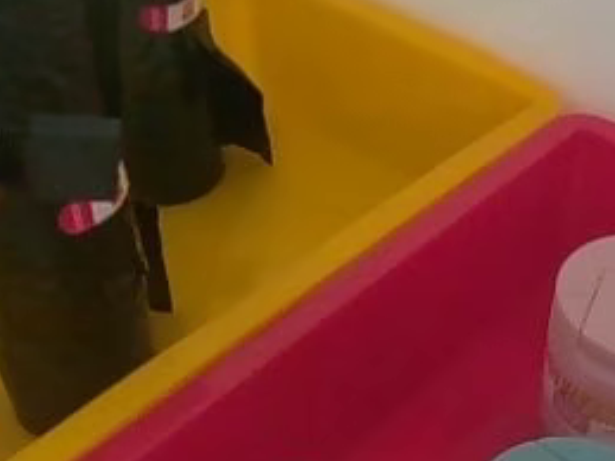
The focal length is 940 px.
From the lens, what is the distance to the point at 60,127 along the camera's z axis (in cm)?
22.1

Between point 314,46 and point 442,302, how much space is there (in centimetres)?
16.0

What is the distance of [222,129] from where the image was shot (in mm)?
404

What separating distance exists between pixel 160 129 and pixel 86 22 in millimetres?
147

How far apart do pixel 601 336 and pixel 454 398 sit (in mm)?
97

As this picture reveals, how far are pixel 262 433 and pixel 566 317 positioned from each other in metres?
0.090

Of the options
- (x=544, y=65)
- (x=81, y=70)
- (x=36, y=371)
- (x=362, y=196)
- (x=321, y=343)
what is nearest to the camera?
(x=81, y=70)

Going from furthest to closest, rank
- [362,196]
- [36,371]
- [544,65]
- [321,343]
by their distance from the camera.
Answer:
[362,196] > [544,65] > [36,371] > [321,343]

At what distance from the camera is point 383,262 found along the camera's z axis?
0.900 ft

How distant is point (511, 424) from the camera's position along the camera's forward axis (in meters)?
0.308

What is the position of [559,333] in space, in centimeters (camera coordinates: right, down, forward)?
(6.7, 2.8, 24.2)

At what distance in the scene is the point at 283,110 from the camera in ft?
1.473

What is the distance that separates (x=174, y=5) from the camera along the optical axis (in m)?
0.350

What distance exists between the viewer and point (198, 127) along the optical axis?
0.388 m

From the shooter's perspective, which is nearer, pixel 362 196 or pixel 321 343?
pixel 321 343

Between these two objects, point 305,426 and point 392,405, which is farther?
point 392,405

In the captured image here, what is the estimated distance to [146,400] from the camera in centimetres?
24.0

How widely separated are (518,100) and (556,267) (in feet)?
0.215

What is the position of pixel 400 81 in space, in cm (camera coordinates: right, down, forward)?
(3.9, -6.1, 38.8)

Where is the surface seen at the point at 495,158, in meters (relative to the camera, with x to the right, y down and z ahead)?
(0.064, -0.024, 0.312)

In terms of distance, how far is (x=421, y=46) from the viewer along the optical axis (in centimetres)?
37.3

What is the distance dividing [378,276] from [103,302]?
0.260ft

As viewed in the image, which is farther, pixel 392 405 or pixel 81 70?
pixel 392 405
